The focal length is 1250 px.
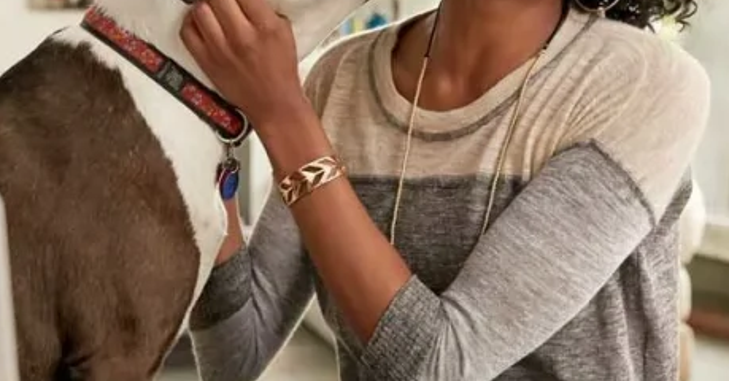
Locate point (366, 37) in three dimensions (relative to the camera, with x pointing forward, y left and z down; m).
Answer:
(1.69, 0.00, -0.21)

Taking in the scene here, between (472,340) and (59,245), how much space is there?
1.43ft

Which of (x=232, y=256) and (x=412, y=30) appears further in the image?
(x=412, y=30)

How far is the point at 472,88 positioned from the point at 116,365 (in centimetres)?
64

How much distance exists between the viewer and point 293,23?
52.4 inches

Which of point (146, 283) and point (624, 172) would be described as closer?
point (146, 283)

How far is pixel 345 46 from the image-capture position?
1.68 metres

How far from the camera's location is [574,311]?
1345 millimetres

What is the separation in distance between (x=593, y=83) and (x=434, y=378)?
0.42m

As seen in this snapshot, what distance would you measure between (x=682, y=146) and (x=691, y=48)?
5.25m

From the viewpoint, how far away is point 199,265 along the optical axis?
1.19 metres

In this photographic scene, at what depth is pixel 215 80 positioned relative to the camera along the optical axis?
120 centimetres

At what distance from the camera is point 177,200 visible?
1.16 m

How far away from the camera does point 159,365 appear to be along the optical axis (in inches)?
45.2

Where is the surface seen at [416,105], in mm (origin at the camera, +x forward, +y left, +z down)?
(1561, -64, -105)

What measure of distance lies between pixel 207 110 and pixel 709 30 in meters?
5.52

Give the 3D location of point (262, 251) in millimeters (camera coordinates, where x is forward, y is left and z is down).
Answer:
(1569, 127, 76)

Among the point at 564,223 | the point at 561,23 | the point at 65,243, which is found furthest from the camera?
the point at 561,23

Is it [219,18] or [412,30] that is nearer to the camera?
[219,18]

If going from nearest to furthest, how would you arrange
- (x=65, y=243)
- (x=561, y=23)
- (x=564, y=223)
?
(x=65, y=243)
(x=564, y=223)
(x=561, y=23)

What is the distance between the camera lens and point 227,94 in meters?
1.20

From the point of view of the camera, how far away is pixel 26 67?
1.18 meters

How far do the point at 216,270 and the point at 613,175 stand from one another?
444 mm
